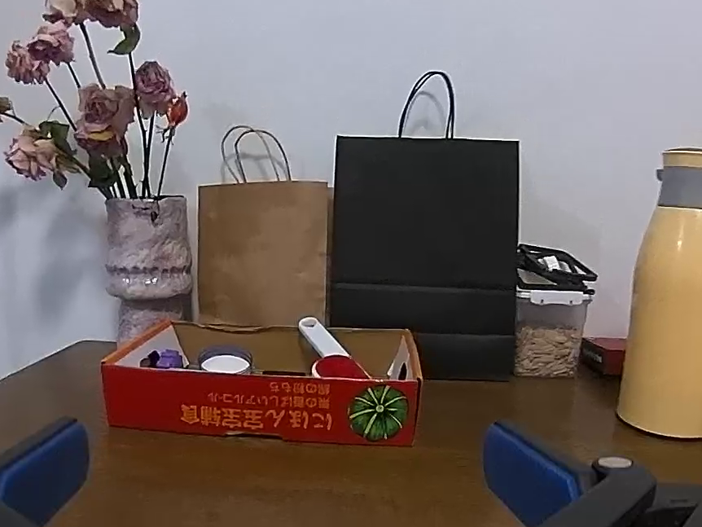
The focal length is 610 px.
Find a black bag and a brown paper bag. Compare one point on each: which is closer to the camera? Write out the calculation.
Black bag: pixel (424, 212), depth ≈ 79.9 cm
Brown paper bag: pixel (261, 234), depth ≈ 89.0 cm
Comparison: 79.9 < 89.0
Closer: black bag
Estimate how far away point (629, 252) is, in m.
0.856
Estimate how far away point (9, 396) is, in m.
0.707
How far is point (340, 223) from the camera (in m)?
0.823
